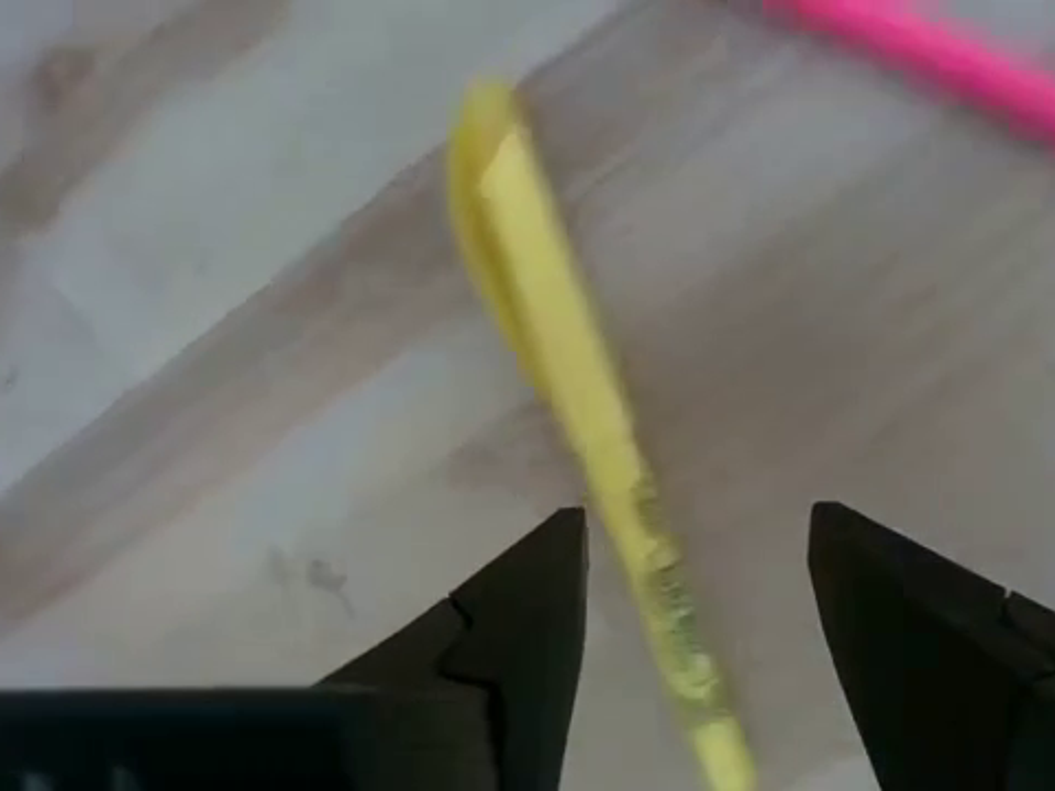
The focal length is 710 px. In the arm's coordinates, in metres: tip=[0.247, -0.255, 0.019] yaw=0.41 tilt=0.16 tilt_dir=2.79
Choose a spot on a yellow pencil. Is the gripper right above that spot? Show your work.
Yellow pencil: at (576, 418)
Going straight down, the gripper lands at: (697, 486)
Offset right in the image: about -0.019 m
Offset up in the image: about 0.014 m
Image right, in the arm's axes = (cos(yaw), sin(yaw)) = (cos(0.41), sin(0.41)) = (0.917, 0.399)
Image up, in the arm's axes = (-sin(yaw), cos(yaw)) = (-0.399, 0.917)
Move = offset right * image right + offset up * image up = -0.019 * (0.917, 0.399) + 0.014 * (-0.399, 0.917) = (-0.023, 0.005) m
Target = tip + move = (0.247, -0.255) + (-0.023, 0.005) = (0.224, -0.250) m
Distance to move = sqrt((-0.023)^2 + 0.005^2) = 0.024 m
Lined up (within 0.02 m)? 0.024 >= 0.02, so no
